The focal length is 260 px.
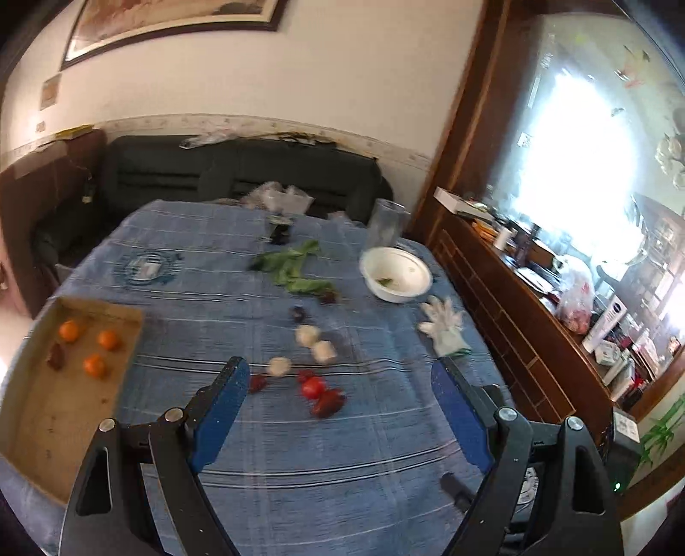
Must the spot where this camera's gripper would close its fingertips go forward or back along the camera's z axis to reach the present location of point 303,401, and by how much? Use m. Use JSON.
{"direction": "forward", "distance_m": 0.185}

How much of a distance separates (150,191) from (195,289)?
1.204m

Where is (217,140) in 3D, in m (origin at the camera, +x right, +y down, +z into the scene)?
(-0.661, -0.787, 1.138)

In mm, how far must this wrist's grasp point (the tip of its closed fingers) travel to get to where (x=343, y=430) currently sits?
220

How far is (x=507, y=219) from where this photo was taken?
0.967 m

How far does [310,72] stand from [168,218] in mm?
1236

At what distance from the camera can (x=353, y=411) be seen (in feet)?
1.058

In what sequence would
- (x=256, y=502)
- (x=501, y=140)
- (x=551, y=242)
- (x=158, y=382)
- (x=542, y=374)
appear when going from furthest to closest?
(x=501, y=140), (x=551, y=242), (x=542, y=374), (x=158, y=382), (x=256, y=502)

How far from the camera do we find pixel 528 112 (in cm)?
84.5

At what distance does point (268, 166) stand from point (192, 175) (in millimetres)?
433

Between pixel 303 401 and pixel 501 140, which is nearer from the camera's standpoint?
pixel 303 401

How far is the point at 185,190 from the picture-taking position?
46.36 inches

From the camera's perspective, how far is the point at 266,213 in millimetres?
725

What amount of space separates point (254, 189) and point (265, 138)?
33.1 cm

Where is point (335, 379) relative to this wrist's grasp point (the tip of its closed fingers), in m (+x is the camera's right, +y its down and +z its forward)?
(-0.007, 0.096, 0.228)

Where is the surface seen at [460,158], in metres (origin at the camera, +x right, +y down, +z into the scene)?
(0.586, -0.634, 1.082)

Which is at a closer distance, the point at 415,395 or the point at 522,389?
the point at 415,395

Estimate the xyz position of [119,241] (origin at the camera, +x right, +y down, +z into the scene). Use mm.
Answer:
(-508, -106, 438)

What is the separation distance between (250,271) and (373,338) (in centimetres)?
26.7

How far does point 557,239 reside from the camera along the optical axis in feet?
2.599

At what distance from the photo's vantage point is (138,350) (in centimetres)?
28.5

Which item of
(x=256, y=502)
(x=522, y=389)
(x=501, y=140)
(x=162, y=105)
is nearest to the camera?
(x=256, y=502)

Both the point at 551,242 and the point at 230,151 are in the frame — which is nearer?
the point at 551,242

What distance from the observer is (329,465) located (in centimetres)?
25.4

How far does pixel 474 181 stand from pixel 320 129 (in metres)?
0.917

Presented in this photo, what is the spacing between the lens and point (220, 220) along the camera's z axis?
2.057ft

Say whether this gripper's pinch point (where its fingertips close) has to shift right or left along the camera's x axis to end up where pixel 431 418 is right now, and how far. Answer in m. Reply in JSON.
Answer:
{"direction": "right", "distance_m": 0.131}
